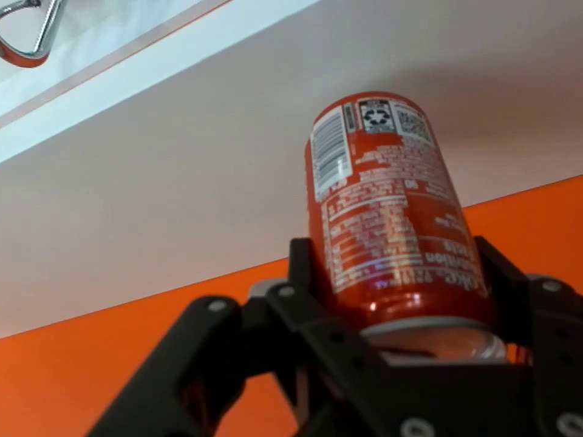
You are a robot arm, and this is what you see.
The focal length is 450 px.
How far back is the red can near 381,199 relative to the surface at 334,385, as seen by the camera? 5.4 cm
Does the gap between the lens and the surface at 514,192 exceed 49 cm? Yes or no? no
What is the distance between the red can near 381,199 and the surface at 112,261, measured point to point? 26.4 cm
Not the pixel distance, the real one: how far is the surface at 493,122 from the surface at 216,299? 18.2 cm
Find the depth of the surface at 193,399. 9.1 cm
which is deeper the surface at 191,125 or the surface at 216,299 the surface at 191,125
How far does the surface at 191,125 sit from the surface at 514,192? 22.1 cm
